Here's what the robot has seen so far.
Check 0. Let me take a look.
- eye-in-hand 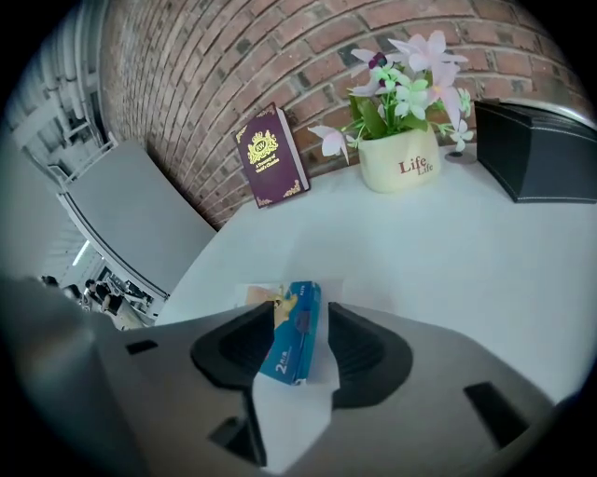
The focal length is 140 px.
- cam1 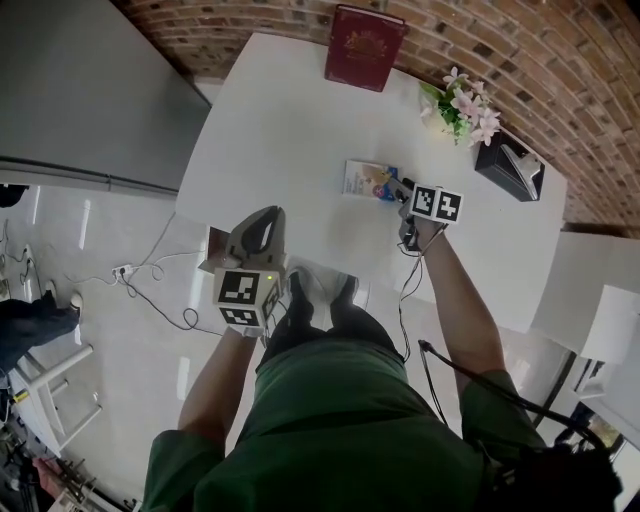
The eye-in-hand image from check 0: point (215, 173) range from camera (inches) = 21.5
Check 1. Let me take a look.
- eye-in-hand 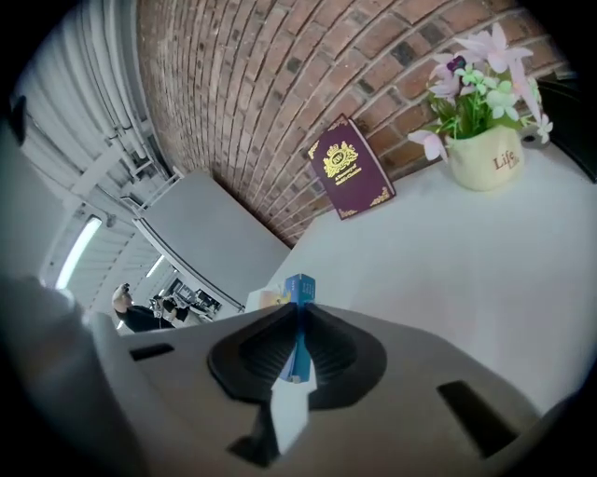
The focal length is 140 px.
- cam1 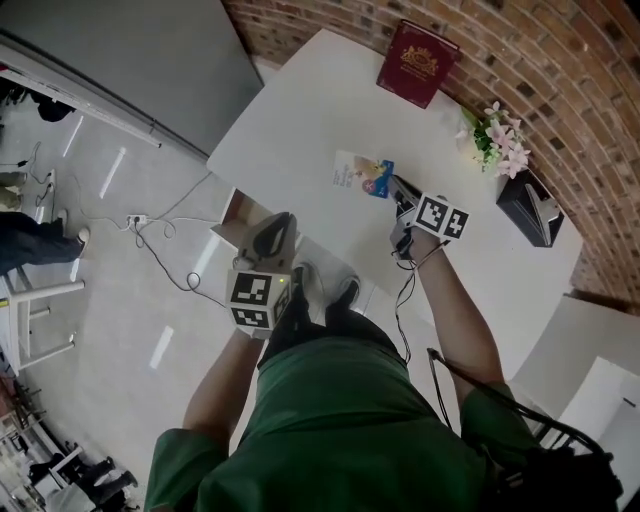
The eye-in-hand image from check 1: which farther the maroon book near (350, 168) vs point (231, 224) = point (231, 224)
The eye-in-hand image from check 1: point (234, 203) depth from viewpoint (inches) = 34.0
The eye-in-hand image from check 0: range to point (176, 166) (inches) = 23.8
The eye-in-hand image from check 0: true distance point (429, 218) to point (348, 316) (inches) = 5.9
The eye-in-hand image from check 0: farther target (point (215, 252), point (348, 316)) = point (215, 252)
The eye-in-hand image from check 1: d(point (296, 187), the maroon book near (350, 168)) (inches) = 12.6
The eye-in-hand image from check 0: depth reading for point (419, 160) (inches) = 5.2
